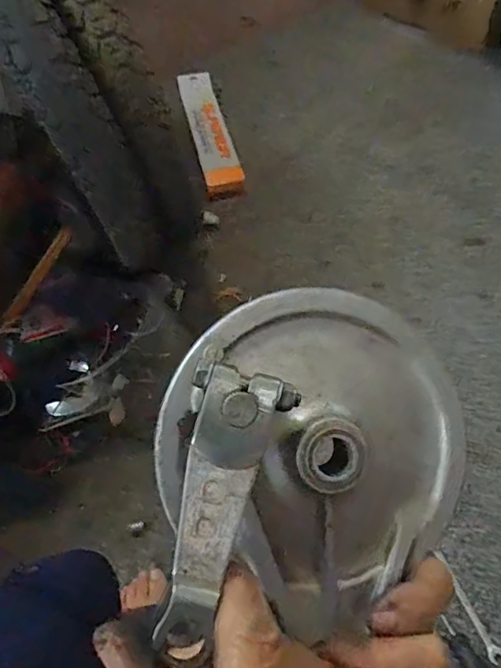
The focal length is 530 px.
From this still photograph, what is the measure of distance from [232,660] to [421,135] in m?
1.331

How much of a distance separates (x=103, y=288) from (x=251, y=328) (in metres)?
0.653

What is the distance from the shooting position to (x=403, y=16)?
4.844ft

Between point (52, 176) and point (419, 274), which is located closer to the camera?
point (52, 176)

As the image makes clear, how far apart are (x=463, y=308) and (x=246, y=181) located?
0.517 meters

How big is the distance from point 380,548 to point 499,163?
117.2cm

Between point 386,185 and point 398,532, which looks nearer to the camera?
point 398,532

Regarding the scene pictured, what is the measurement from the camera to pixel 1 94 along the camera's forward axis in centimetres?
61.0

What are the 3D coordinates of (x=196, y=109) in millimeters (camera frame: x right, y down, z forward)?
(-133, -552, 1313)

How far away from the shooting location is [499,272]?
973mm

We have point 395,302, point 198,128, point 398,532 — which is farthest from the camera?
point 198,128

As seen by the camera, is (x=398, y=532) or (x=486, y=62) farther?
(x=486, y=62)

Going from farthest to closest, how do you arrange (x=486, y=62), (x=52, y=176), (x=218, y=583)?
(x=486, y=62)
(x=52, y=176)
(x=218, y=583)

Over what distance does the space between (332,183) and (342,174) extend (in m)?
0.039

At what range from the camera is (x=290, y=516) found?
0.215 metres

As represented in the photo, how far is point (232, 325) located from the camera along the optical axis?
0.720 feet

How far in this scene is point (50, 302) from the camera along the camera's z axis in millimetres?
788

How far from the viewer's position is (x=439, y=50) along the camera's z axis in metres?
1.453

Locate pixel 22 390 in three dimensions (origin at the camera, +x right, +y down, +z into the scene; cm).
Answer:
(-34.9, 8.6, 80.6)

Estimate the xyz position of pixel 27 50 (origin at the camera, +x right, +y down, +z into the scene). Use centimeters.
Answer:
(-24.5, -31.2, 58.6)

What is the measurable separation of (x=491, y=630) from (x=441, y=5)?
1454 millimetres

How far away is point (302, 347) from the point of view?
22.5 centimetres

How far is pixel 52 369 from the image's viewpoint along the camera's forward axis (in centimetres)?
82.6
